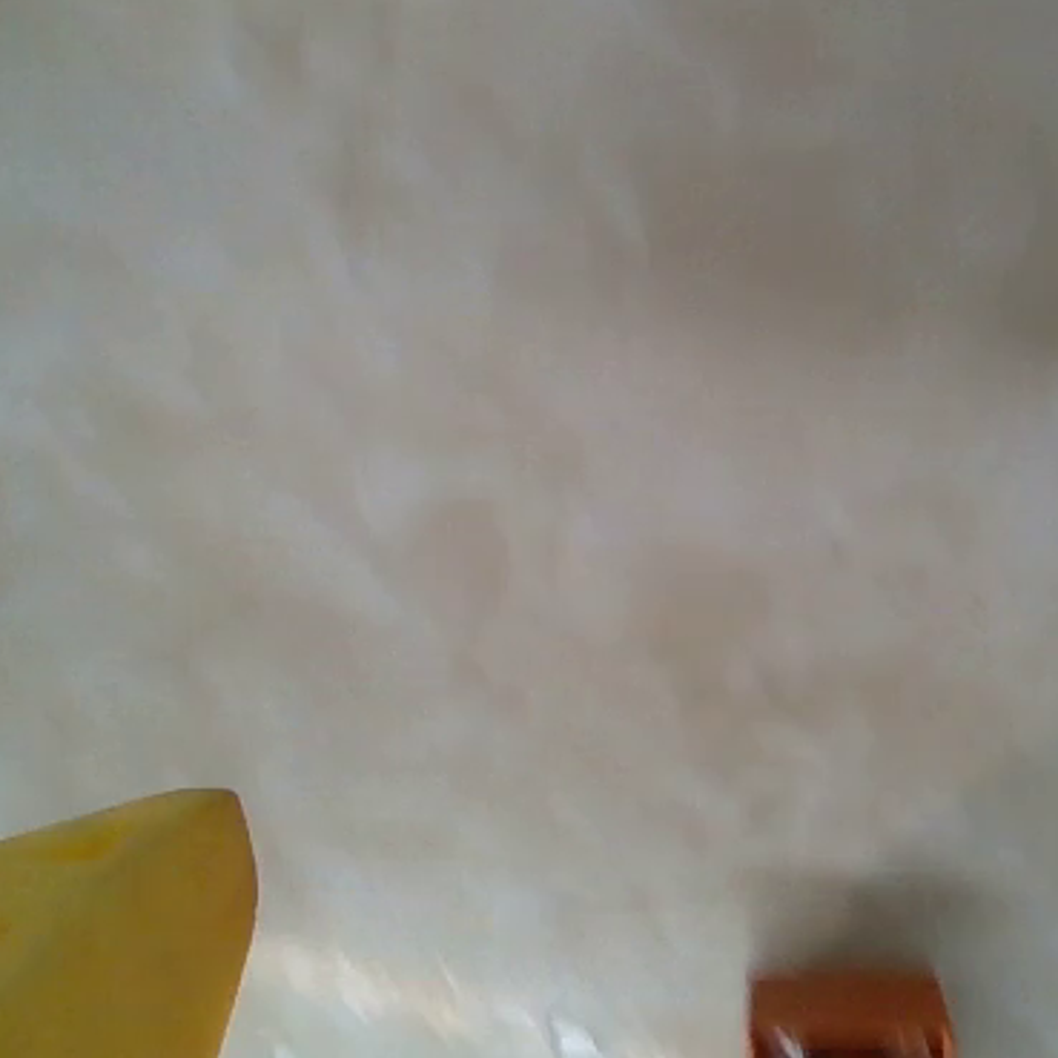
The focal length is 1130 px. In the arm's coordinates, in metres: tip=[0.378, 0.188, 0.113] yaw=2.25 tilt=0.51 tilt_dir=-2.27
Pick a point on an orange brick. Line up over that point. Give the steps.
Orange brick: at (850, 1039)
Spot straight below the gripper: (742, 649)
Offset right in the image ≈ 0.017 m
Offset up in the image ≈ -0.057 m
Image right, in the arm's axes = (cos(yaw), sin(yaw)) = (cos(2.25), sin(2.25)) = (-0.628, 0.778)
Image up, in the arm's axes = (-sin(yaw), cos(yaw)) = (-0.778, -0.628)
Move = offset right × image right + offset up × image up = 0.017 × (-0.628, 0.778) + (-0.057) × (-0.778, -0.628) = (0.034, 0.049) m
Goal = tip + move = (0.378, 0.188) + (0.034, 0.049) = (0.412, 0.237) m
Length of the move = √(0.034² + 0.049²) = 0.060 m
Already lined up (within 0.02 m)? 0.060 ≥ 0.02, so no
